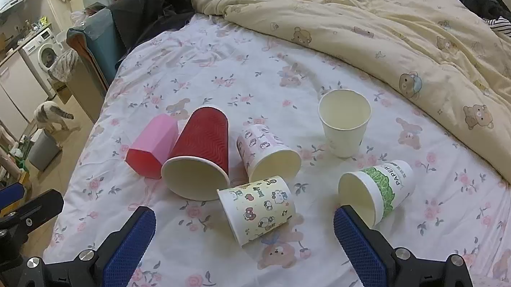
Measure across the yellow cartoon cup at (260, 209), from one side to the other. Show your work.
Physical size ~ 5.6 cm
Opposite edges: (250, 182), (269, 231)
Apparent size = sqrt((269 - 250)**2 + (231 - 182)**2) = 53 px
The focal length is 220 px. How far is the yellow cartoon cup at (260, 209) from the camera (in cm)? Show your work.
Distance from the camera = focal length * physical size / apparent size = 220 * 5.6 / 53 = 23.2 cm
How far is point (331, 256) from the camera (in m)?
0.21
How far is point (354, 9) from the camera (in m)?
0.49
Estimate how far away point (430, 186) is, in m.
0.23
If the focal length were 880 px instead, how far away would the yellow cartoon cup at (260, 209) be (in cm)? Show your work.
Distance from the camera = focal length * physical size / apparent size = 880 * 5.6 / 53 = 93.0 cm
